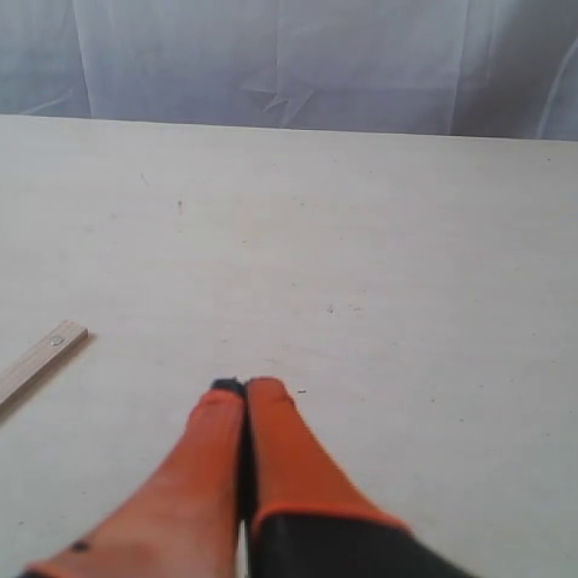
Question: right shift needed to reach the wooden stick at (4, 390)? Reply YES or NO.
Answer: NO.

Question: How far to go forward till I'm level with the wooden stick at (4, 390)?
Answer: 19.6 cm.

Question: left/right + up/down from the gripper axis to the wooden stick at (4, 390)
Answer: 13.8 cm to the left / 11.7 cm down.

